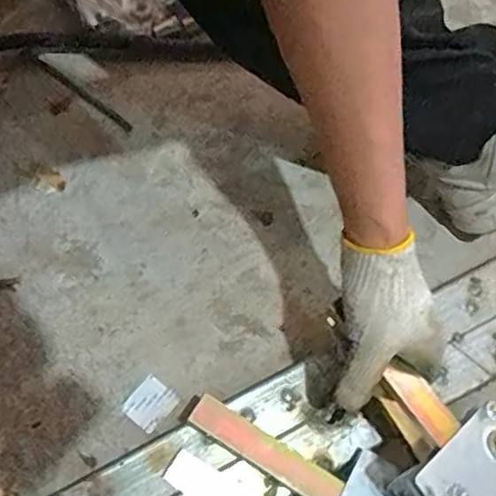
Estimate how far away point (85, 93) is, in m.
0.667
